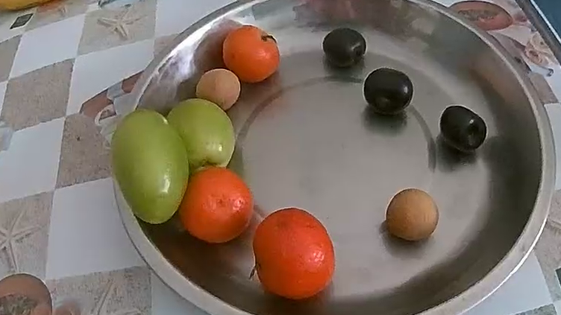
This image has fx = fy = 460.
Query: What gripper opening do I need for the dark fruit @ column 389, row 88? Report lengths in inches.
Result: About 1.1 in, judging by the image.
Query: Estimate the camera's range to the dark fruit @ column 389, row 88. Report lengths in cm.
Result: Estimated at 24.3 cm.
